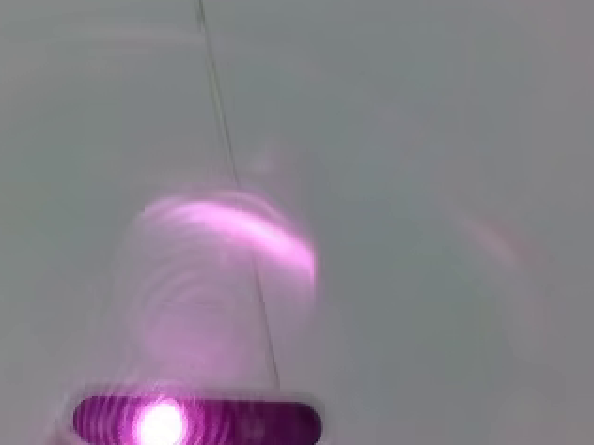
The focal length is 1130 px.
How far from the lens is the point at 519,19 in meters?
0.84

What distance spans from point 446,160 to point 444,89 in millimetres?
51

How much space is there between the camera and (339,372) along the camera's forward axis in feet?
2.68

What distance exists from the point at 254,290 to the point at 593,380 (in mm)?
249

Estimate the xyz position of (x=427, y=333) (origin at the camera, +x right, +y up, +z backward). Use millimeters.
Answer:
(94, -80, -823)

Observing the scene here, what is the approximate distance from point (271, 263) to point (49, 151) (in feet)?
0.59

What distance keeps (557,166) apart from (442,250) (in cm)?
10.1

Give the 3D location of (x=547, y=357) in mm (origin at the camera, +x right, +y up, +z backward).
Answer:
(179, -97, -827)

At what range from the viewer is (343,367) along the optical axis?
0.82 m

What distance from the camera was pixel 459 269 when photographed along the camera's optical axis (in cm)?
82.8

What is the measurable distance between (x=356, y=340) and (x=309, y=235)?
0.08 metres

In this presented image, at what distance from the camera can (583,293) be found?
831 mm

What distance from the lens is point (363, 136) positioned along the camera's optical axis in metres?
0.83

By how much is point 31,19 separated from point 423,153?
298 millimetres

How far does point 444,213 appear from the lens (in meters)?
0.83

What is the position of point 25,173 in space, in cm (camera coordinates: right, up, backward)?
(-19.4, 3.5, -80.6)

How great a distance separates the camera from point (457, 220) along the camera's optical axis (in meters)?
0.83

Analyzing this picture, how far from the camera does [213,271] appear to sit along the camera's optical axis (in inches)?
31.97
